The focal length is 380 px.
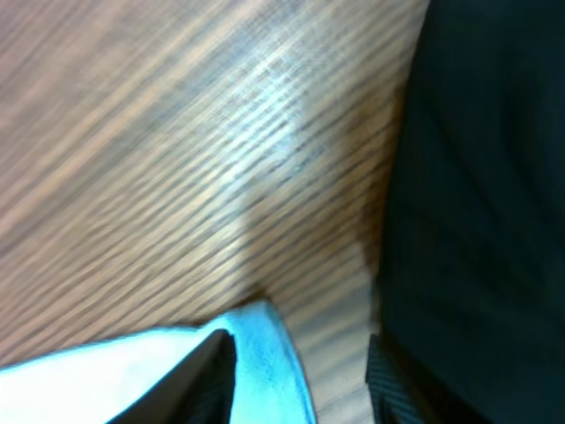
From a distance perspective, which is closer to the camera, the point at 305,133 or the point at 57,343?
the point at 305,133

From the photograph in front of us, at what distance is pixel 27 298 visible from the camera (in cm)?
14.5

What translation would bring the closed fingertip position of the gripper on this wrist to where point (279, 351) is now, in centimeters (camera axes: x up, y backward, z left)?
(-1.3, -3.7, 0.5)

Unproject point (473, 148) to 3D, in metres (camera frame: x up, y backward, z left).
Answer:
(0.017, -0.102, -0.052)

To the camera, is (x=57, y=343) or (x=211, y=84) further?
(x=57, y=343)

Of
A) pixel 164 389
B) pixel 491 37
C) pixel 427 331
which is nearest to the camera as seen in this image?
pixel 164 389

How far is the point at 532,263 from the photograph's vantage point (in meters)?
0.104

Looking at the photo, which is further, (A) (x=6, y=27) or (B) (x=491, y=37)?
(A) (x=6, y=27)

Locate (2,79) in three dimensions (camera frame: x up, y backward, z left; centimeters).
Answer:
(4.2, -12.5, 8.9)

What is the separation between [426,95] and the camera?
102 mm

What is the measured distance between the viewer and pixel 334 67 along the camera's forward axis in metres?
0.107

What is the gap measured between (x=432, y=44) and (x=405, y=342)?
88 millimetres

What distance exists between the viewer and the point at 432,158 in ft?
0.344

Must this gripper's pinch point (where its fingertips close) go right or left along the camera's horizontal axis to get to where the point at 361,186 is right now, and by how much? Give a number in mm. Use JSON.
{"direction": "right", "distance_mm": 20}

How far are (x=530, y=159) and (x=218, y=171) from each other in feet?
0.293

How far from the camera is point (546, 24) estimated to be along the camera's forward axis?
0.092 meters

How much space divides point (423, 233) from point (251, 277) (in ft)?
0.185

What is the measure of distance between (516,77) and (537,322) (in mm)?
70

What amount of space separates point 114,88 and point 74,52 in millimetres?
16

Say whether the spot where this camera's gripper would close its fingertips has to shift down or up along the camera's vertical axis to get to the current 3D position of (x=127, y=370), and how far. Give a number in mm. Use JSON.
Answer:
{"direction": "down", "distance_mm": 25}

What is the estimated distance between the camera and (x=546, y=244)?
0.102 meters

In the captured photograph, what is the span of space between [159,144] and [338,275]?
70 millimetres

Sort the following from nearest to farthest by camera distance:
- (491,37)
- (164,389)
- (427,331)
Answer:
1. (164,389)
2. (491,37)
3. (427,331)

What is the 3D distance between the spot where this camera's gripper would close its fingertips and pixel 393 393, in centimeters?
2.8

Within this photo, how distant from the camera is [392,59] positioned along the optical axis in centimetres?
10.4

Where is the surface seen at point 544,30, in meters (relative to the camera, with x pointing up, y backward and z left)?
(0.046, -0.092, -0.066)

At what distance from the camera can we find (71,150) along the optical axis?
12.7 cm
